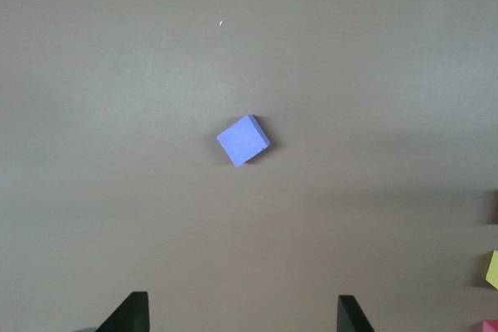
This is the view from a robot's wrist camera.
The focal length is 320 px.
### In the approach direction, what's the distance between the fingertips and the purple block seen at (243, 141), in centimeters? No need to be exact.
Around 35 cm to go.

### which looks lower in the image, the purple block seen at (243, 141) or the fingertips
The fingertips are lower in the image.

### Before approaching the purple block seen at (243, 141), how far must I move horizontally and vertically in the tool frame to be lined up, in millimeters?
To center the purple block seen at (243, 141) on the tool axis, the gripper moves 22 mm left and 110 mm up.

